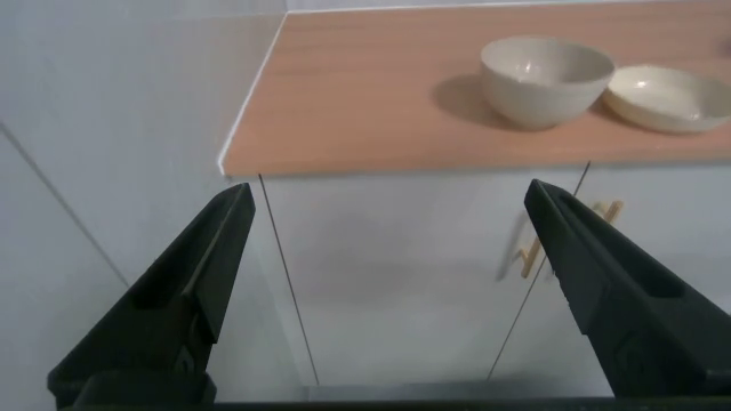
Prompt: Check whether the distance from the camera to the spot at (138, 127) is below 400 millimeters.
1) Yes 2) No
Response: 1)

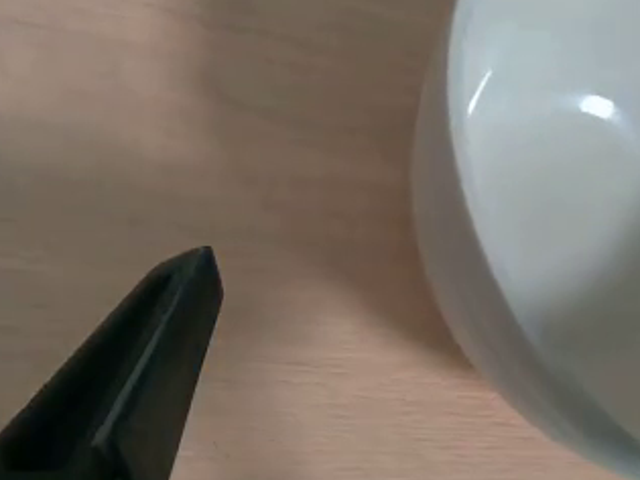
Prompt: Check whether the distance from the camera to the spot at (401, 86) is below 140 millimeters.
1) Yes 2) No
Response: 2)

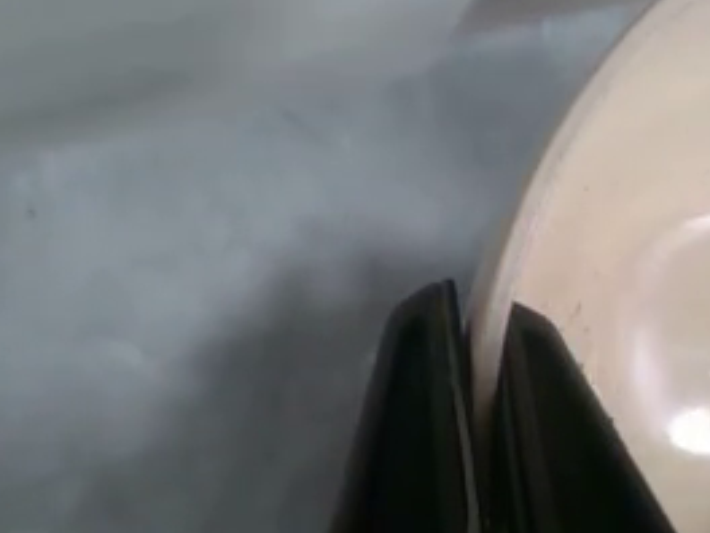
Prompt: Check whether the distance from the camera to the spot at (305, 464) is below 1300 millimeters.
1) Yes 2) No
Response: 1)

